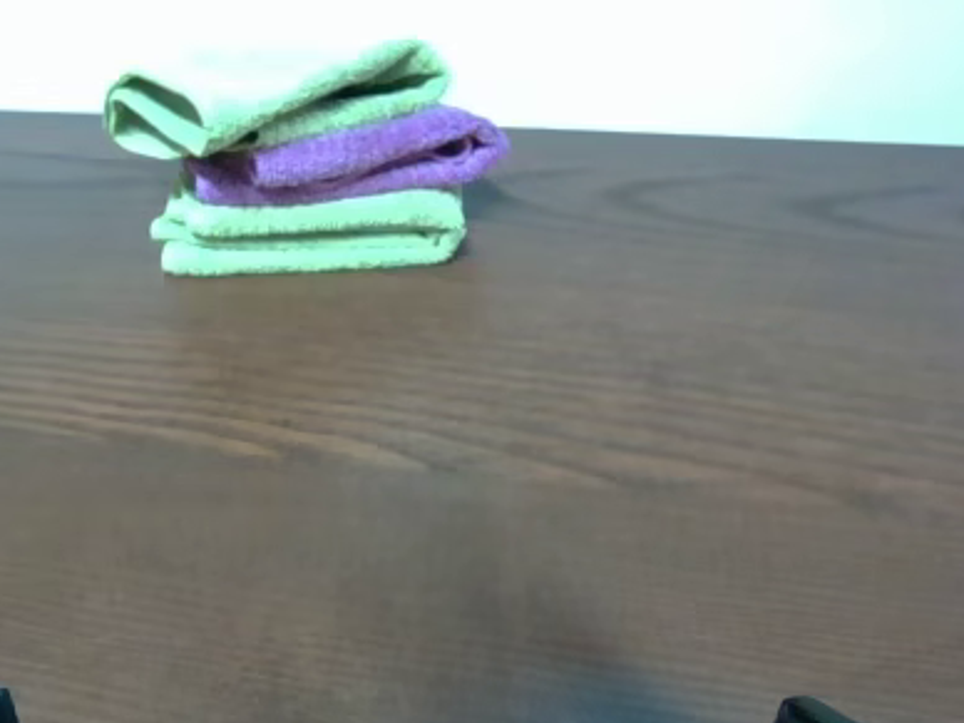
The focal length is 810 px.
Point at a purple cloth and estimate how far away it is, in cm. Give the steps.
Pixel: (431, 150)
Opposite edges: (196, 187), (502, 136)
Size in pixels = √((502 - 196)² + (187 - 136)²) = 310 px
Actual size ≈ 16.1 cm
Distance = focal length · actual size / size in pixels = 810 · 16.1 / 310 = 42.1 cm
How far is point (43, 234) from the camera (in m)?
0.470
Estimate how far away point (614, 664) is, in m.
0.255
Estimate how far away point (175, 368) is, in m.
0.373
